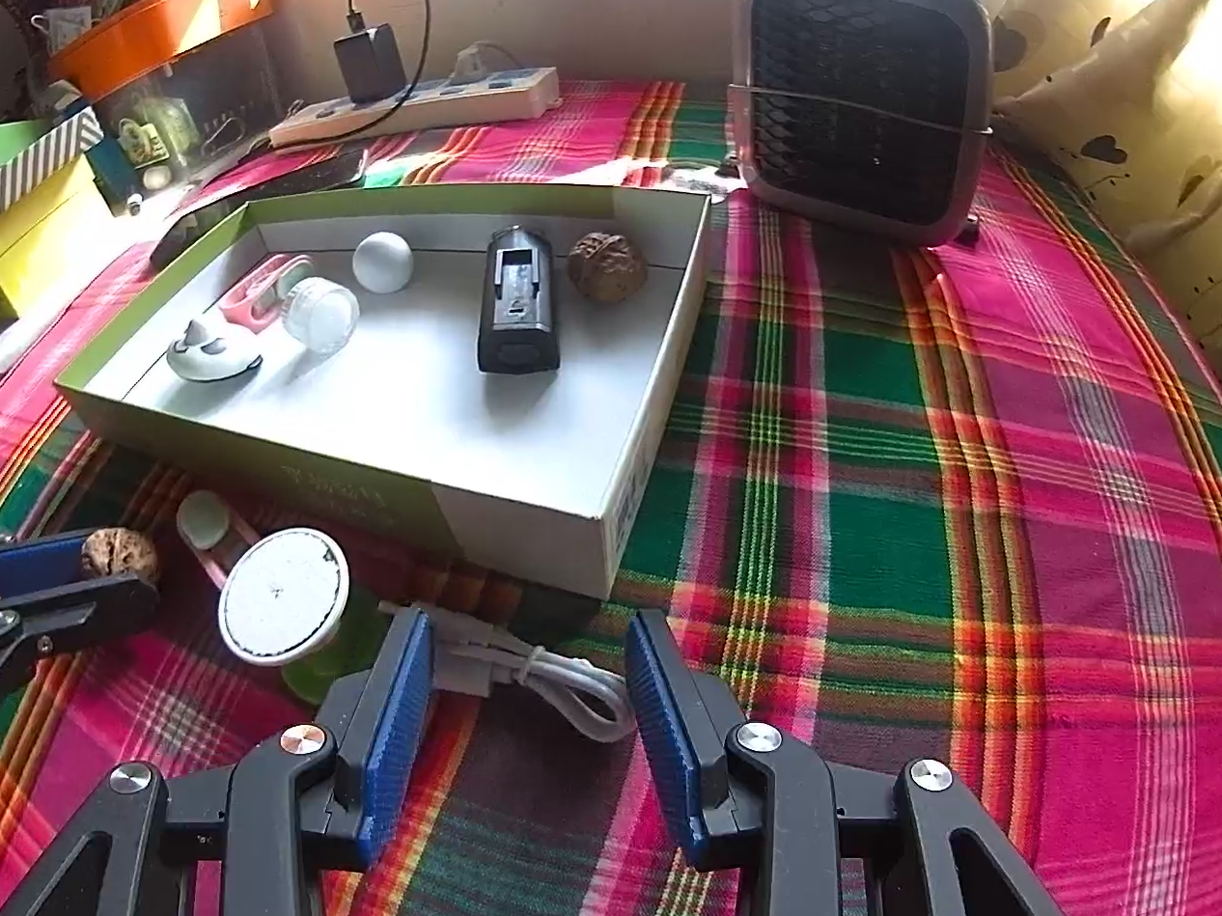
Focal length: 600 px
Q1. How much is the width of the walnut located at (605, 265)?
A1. 2.6 centimetres

